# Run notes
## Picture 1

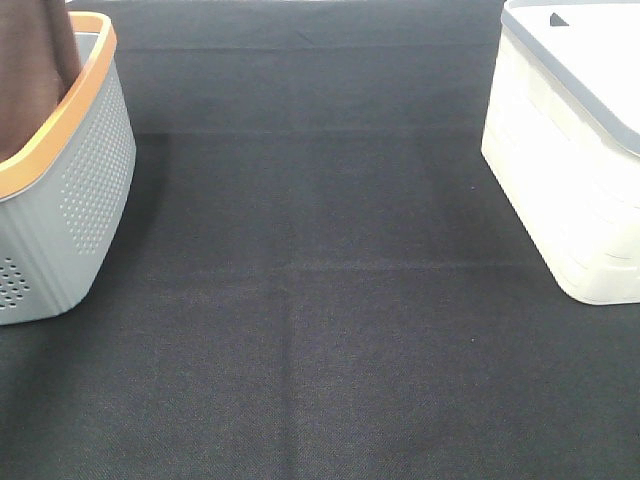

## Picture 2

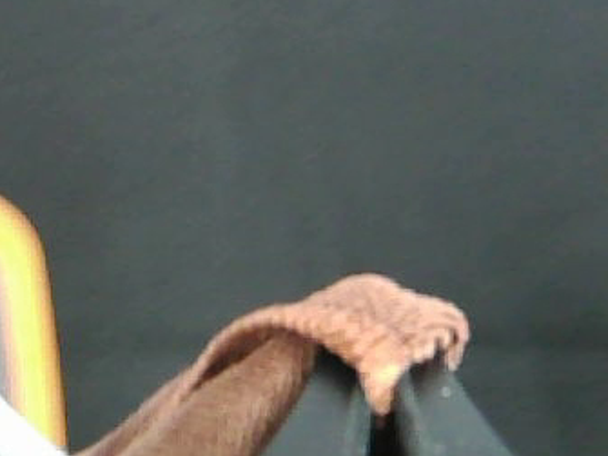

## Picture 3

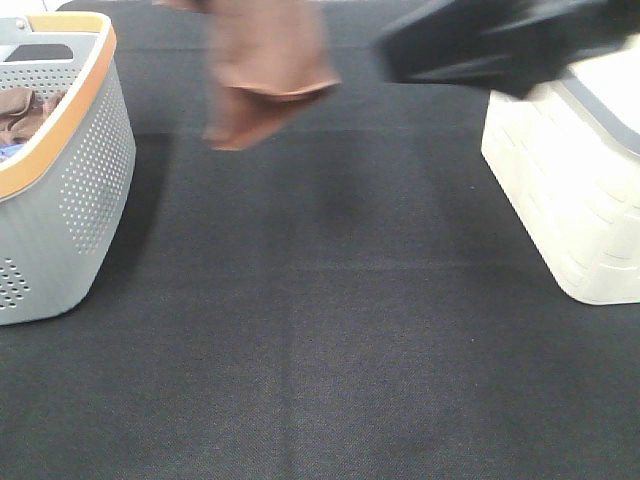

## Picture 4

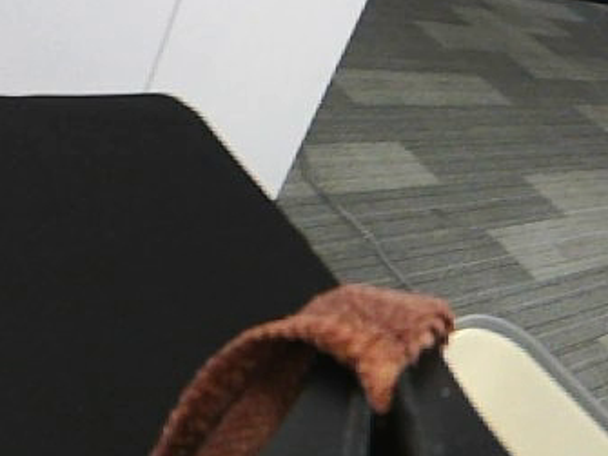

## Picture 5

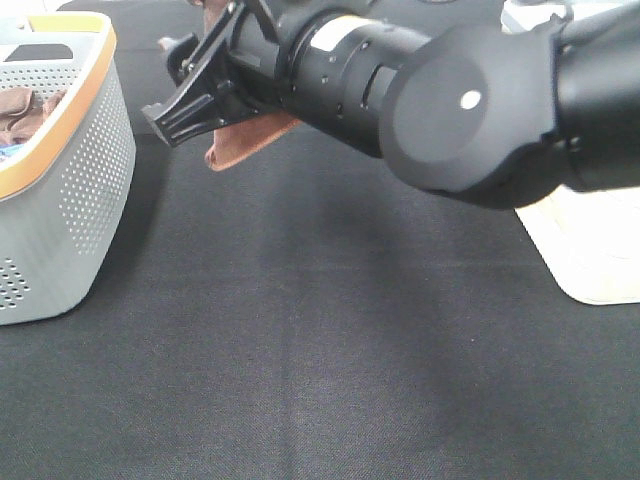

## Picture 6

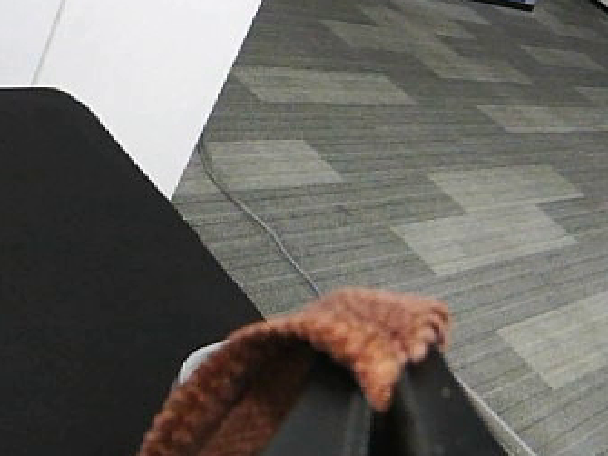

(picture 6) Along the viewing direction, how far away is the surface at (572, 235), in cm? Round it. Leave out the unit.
336
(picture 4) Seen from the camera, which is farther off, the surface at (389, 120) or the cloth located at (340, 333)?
surface at (389, 120)
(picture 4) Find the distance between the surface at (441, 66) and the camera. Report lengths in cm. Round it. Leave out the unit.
370
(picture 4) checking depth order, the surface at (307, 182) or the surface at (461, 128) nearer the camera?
surface at (307, 182)
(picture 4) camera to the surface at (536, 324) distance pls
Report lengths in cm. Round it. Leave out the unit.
246
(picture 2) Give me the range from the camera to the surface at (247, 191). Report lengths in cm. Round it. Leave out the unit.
71
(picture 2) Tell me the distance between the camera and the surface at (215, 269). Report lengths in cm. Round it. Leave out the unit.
66
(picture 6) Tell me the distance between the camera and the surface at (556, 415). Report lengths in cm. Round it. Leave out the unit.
242
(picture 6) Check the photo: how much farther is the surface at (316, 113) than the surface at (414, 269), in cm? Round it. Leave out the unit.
56
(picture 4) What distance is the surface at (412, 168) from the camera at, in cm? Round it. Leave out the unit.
290
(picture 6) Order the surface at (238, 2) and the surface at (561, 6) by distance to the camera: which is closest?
surface at (238, 2)
